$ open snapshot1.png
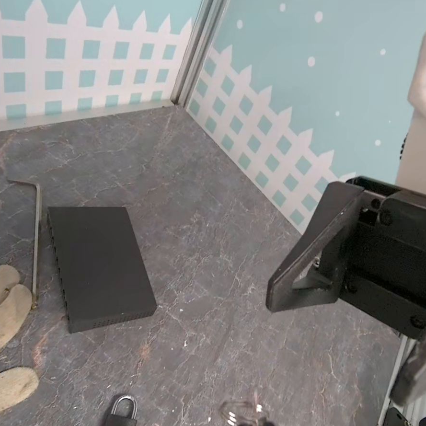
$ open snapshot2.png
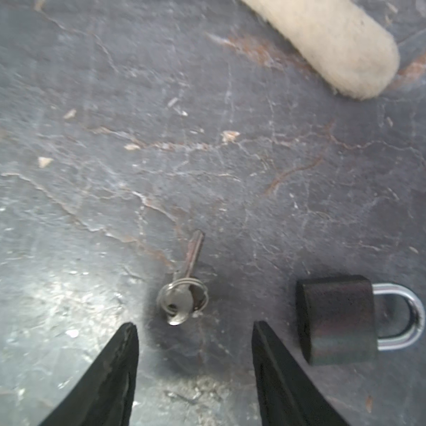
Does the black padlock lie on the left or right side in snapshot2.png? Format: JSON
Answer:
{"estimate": "right"}
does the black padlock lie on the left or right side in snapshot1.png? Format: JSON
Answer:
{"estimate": "left"}
